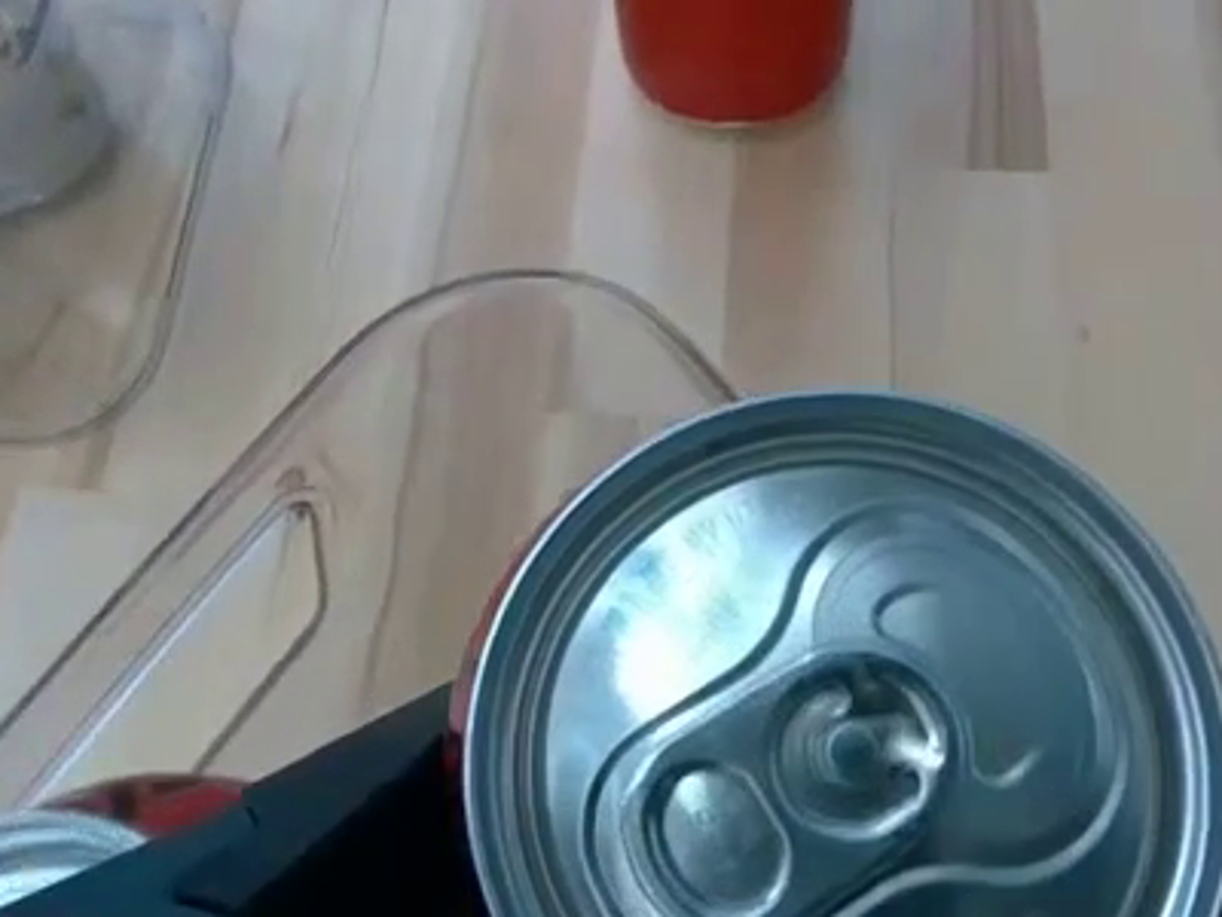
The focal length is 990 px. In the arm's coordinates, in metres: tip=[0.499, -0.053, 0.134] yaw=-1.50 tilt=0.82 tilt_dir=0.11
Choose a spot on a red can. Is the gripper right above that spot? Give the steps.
Red can: pixel (844, 777)
Going straight down, the gripper lands at: (806, 731)
Error right in the image ~ 0.002 m
Error up in the image ~ -0.012 m
Image right, in the arm's axes = (cos(yaw), sin(yaw)) = (cos(-1.50), sin(-1.50)) = (0.071, -0.997)
Image up, in the arm's axes = (-sin(yaw), cos(yaw)) = (0.997, 0.071)
Move = error right * image right + error up * image up = 0.002 * (0.071, -0.997) + (-0.012) * (0.997, 0.071) = (-0.012, -0.003) m
Target = tip + move = (0.499, -0.053) + (-0.012, -0.003) = (0.487, -0.056) m
Length of the move = sqrt((-0.012)**2 + (-0.003)**2) = 0.012 m
Lined up (within 0.02 m)? 0.012 < 0.02, so yes
